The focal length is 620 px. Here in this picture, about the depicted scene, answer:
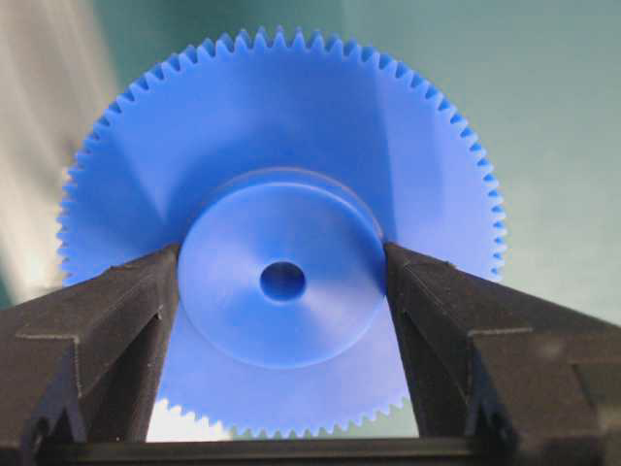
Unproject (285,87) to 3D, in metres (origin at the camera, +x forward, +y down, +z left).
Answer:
(0.156, -0.036, 0.003)

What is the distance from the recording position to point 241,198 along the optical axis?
0.153 metres

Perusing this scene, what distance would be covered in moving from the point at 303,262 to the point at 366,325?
0.025 metres

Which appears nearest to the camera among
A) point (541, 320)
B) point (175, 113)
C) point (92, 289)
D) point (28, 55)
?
point (541, 320)

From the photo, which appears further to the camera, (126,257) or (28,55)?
(28,55)

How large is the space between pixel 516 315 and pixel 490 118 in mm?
171

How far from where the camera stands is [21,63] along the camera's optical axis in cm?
23.4

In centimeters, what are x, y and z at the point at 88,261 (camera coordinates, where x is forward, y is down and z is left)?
(17.0, 0.9, 5.8)

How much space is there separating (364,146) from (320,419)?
8.3 cm

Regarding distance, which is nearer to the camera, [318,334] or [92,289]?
[92,289]

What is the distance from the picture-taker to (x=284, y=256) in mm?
159

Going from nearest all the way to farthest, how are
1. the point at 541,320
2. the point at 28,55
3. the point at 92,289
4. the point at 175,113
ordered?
the point at 541,320, the point at 92,289, the point at 175,113, the point at 28,55

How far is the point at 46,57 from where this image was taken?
23.4cm

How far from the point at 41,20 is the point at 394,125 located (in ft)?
0.488

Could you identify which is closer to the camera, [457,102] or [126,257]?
[126,257]

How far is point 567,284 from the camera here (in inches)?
11.44

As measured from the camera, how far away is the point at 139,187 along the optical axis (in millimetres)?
163

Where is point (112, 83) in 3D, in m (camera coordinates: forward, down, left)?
(0.245, -0.058, 0.075)

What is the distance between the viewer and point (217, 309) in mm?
163

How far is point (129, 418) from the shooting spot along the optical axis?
12.8 centimetres

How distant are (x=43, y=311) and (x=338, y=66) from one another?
0.090m

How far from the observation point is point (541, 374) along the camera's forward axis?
0.283ft

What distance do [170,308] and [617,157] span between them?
0.684 feet
